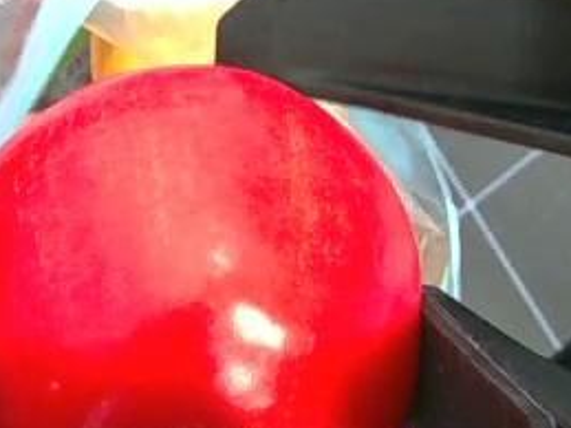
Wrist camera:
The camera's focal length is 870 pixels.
Q: Checking: how far is pixel (362,243) from pixel (155,226)? Report lengths in cm. No need to be exact. Say it as you would aloud.
A: Three centimetres.
Q: Checking: how far is pixel (67,245) from pixel (424,54)? Report lengths in cm. No need to be exact. Say it as you would aloud.
A: Seven centimetres.
Q: Checking: how far is pixel (248,184) from pixel (89,16)? Report lengths in cm. No need to be exact. Say it as you would aloud.
A: Five centimetres.
Q: Ranking pixel (424,54) and pixel (362,243) by distance from the camera, which comes out farther?
A: Pixel (424,54).
Q: Give me the range from the camera to pixel (248,184). Report lengths in cm. No need to be exact. Say it as you would aloud.
A: Eleven centimetres.
Q: I'd like the distance from the camera to pixel (155,226). Report lengths in cm. No need to be exact. Say it as you would aloud.
A: Eleven centimetres.
